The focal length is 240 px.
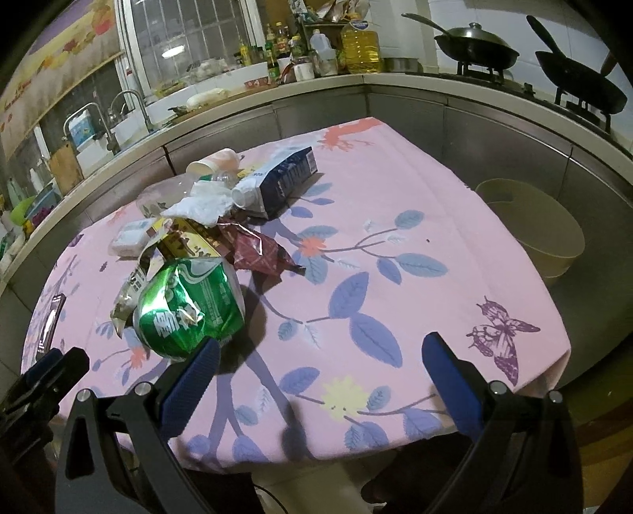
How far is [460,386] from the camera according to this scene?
2.84 inches

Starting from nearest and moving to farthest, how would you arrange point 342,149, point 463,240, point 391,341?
point 391,341 → point 463,240 → point 342,149

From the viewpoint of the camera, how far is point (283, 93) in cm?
62.6

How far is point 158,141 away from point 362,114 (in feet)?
2.391

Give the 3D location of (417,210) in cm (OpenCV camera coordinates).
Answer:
(10.7, -6.5, 24.4)

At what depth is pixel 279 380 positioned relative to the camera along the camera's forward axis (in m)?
0.160

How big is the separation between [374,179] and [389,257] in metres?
0.140

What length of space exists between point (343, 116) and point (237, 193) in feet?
2.408

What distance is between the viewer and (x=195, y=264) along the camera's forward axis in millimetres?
161

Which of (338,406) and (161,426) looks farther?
(338,406)

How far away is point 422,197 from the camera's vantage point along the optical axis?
0.258 meters

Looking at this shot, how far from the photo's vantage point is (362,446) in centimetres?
12.1

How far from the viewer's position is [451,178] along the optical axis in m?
0.265

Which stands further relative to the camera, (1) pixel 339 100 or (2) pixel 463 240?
(1) pixel 339 100

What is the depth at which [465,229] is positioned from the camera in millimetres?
212

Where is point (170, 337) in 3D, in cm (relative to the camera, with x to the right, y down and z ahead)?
(-10.0, 4.5, 13.8)

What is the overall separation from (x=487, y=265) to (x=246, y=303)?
0.221 m

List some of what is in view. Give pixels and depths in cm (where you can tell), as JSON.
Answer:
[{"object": "beige bin", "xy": [534, 229]}, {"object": "dark red foil wrapper", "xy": [257, 249], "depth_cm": 21.1}, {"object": "paper cup", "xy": [215, 162], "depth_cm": 34.8}]
